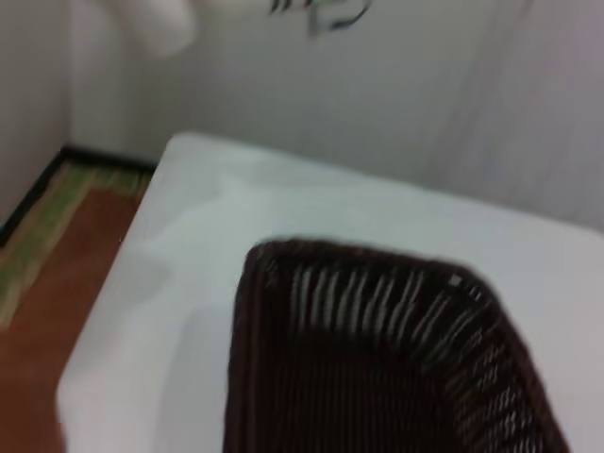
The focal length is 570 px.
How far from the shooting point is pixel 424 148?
1649 mm

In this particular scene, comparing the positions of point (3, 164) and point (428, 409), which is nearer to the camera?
point (428, 409)

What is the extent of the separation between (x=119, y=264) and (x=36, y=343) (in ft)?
2.870

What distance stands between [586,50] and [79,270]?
118.7 cm

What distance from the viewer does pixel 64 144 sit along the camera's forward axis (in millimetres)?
1698

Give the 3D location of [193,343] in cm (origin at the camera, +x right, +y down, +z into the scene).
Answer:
(-8.9, 9.0, 44.6)

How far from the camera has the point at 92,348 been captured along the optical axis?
0.418m

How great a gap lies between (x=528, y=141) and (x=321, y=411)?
781 mm

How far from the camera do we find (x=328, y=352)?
18.18 inches

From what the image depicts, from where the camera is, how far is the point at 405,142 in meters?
1.641

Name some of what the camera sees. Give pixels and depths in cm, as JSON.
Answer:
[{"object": "floor", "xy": [47, 284], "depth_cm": 135.6}]

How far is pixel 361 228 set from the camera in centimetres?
63.1

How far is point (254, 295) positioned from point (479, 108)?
101.7cm

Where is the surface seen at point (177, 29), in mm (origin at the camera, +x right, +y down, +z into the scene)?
(-133, -201, 585)

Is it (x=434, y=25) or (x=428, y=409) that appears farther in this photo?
(x=434, y=25)

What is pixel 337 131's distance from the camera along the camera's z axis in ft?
5.335

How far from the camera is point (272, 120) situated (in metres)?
1.609

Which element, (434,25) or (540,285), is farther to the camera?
(434,25)
